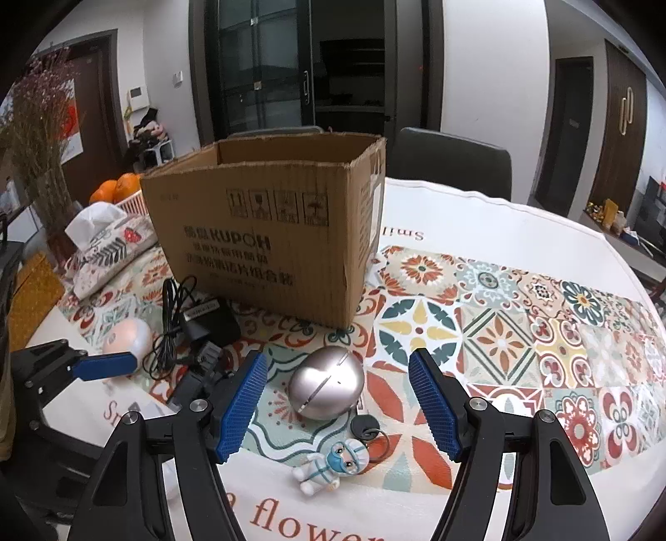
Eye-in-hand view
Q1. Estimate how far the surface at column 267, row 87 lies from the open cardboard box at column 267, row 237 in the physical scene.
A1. Roughly 162.1 centimetres.

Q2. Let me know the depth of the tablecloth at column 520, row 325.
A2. Roughly 23.2 centimetres.

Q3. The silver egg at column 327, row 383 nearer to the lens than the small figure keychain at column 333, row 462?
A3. No.

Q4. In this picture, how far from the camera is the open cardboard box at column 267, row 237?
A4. Roughly 18.5 centimetres.

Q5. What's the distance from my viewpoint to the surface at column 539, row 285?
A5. Roughly 27.8 centimetres.

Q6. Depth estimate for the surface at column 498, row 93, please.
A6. Roughly 81.3 centimetres.

